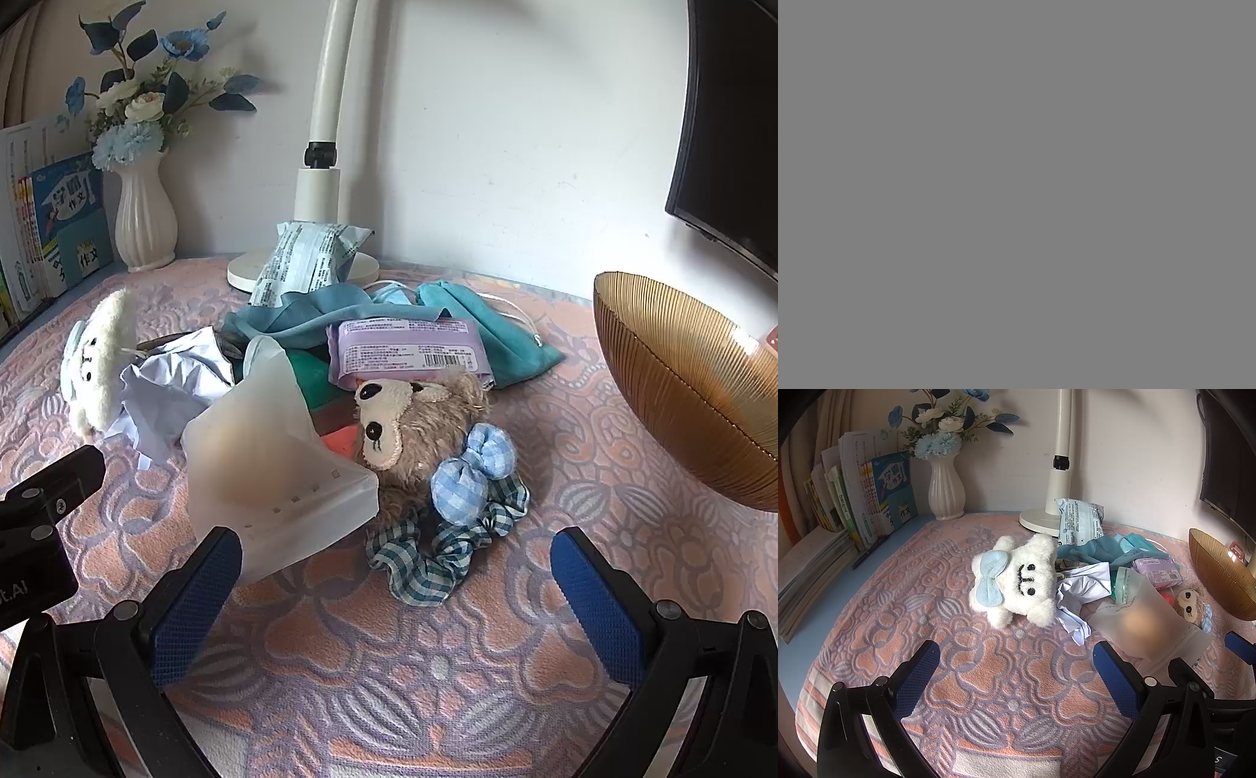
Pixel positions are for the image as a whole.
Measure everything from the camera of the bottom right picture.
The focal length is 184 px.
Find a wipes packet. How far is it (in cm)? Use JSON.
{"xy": [1080, 521], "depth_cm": 25.1}
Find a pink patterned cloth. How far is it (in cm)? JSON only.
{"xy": [957, 658], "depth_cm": 14.2}
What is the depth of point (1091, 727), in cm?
9.7
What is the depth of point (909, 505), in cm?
42.7
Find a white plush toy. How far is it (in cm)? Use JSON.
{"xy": [1017, 580], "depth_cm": 14.4}
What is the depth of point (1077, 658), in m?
0.14
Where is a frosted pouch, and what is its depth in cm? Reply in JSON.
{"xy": [1142, 625], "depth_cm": 12.8}
